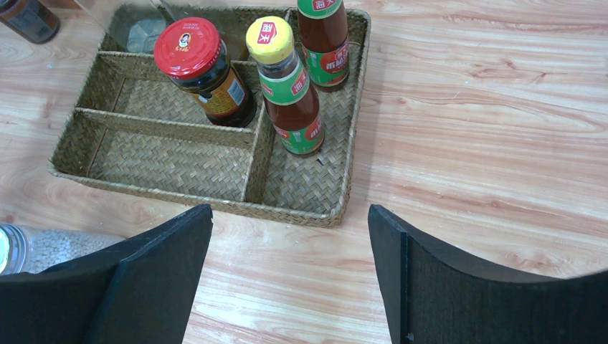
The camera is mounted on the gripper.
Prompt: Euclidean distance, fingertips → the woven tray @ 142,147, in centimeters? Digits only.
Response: 35.0

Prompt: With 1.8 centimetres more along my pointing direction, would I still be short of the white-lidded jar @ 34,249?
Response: yes

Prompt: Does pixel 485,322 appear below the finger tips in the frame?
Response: yes

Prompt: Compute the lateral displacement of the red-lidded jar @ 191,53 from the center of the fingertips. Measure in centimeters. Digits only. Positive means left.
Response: 9.6

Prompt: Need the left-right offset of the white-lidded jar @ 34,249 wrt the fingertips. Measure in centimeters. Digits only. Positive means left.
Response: 22.2

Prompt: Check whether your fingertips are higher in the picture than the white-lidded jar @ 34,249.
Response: yes

